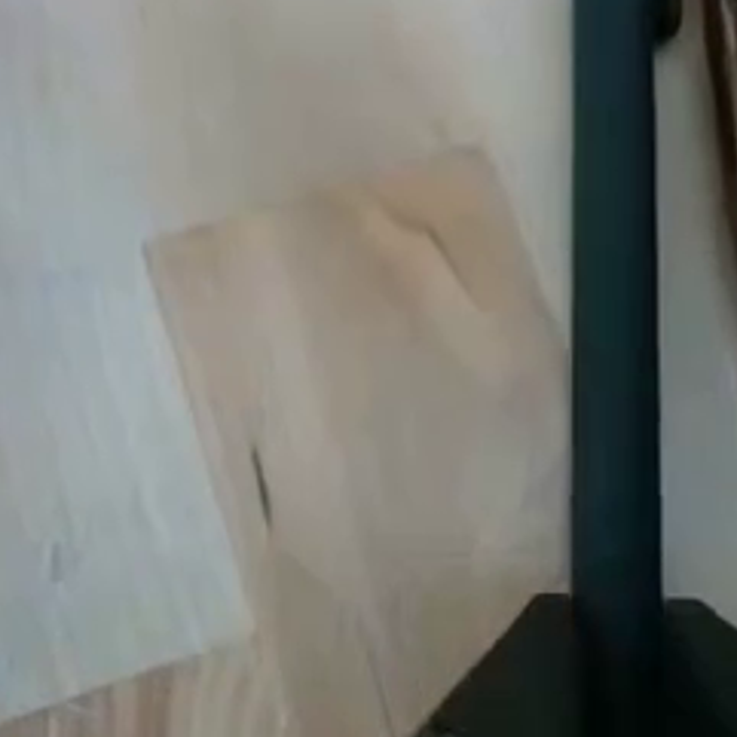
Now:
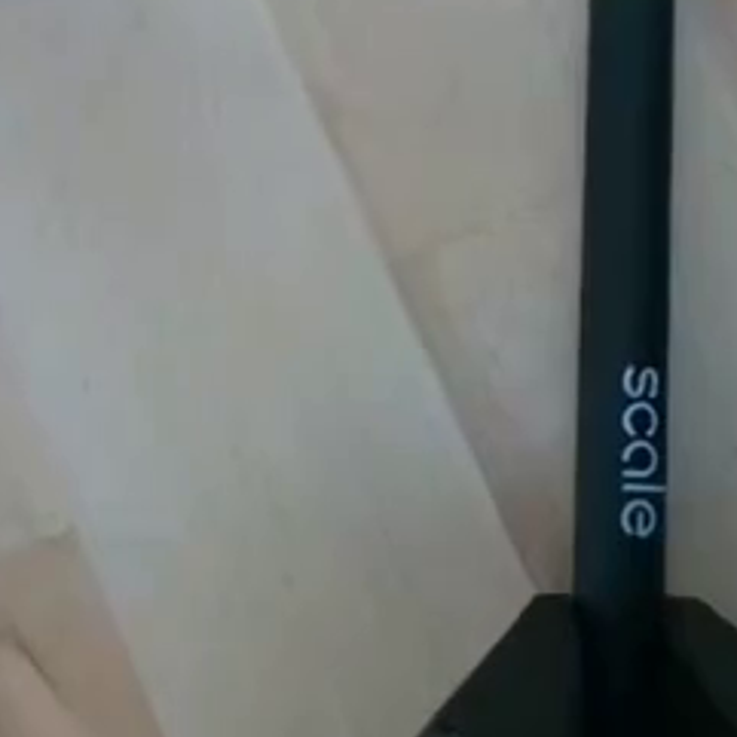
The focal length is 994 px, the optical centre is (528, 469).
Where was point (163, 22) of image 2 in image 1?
out of view
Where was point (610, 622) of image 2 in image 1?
on the gripper
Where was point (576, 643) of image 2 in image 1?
on the gripper
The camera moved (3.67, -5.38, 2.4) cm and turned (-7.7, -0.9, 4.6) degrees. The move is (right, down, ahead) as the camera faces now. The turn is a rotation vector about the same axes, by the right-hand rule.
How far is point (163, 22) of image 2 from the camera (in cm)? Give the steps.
In image 1: out of view, so can't triangulate
Depth ≈ 6.9 cm
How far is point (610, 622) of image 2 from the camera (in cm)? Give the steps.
In image 1: it moves with the camera, so can't triangulate
Depth ≈ 6.8 cm
